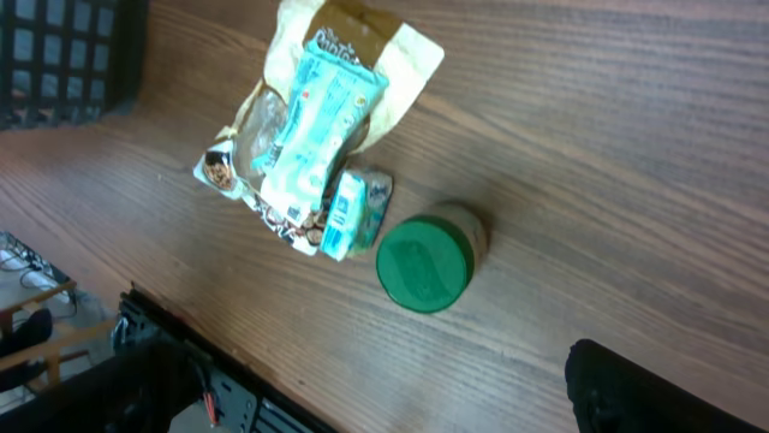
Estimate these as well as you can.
I need the width of the green lid. Tell me briefly.

7 cm wide.

